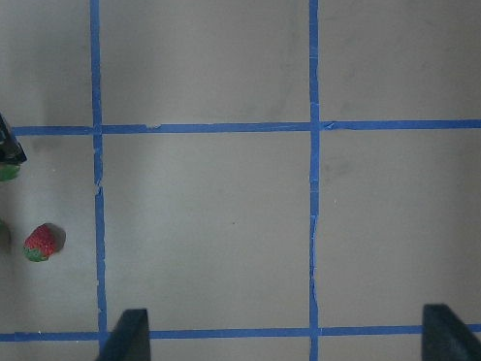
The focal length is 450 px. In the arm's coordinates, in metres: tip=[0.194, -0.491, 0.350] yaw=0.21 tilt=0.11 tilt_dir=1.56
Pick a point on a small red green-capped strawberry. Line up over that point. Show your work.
Small red green-capped strawberry: at (39, 246)
Spot straight below the gripper: (255, 207)
Error right in the picture: about -0.234 m
Error up in the picture: about -0.034 m
Picture right, in the arm's axes = (cos(yaw), sin(yaw)) = (cos(0.21), sin(0.21)) = (0.978, 0.208)
Picture up, in the arm's axes = (-sin(yaw), cos(yaw)) = (-0.208, 0.978)
Move = error right * picture right + error up * picture up = -0.234 * (0.978, 0.208) + (-0.034) * (-0.208, 0.978) = (-0.222, -0.082) m
New position = tip + move = (0.194, -0.491) + (-0.222, -0.082) = (-0.028, -0.573) m
Distance to move = sqrt((-0.222)^2 + (-0.082)^2) = 0.237 m
Already lined up (within 0.02 m)? 0.237 >= 0.02, so no
